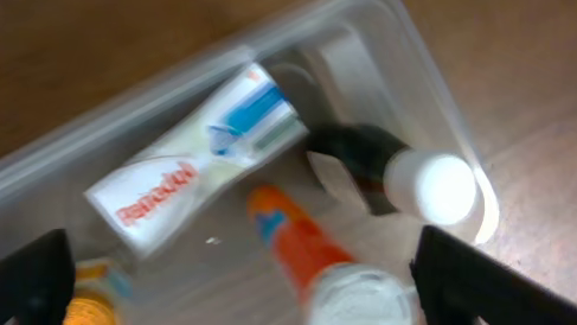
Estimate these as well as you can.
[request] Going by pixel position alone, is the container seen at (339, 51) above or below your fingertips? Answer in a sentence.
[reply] In the frame, the container seen at (339, 51) is above the fingertips.
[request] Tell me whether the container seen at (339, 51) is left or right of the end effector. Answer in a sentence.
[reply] With the gripper as reference, the container seen at (339, 51) sits to the right.
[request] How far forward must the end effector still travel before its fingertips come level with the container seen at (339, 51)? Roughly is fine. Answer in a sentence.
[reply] Along the tool axis, the container seen at (339, 51) sits beyond the tool tip by 142 mm.
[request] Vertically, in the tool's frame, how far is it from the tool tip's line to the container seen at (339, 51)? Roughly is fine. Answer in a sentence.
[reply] In the tool frame, the up-or-down offset from the tool line to the container seen at (339, 51) is 6 mm up.
